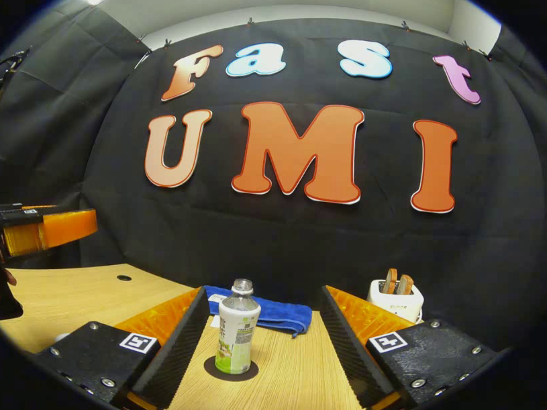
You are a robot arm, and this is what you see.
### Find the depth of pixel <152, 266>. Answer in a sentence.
The estimated depth of pixel <152, 266> from the camera is 25.0 inches.

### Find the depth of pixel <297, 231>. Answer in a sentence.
The estimated depth of pixel <297, 231> from the camera is 21.4 inches.

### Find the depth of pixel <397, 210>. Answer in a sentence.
The estimated depth of pixel <397, 210> from the camera is 18.7 inches.

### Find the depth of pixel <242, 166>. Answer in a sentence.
The estimated depth of pixel <242, 166> from the camera is 22.8 inches.

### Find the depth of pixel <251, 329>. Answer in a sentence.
The estimated depth of pixel <251, 329> from the camera is 9.5 inches.

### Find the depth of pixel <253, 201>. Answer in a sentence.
The estimated depth of pixel <253, 201> from the camera is 22.4 inches.

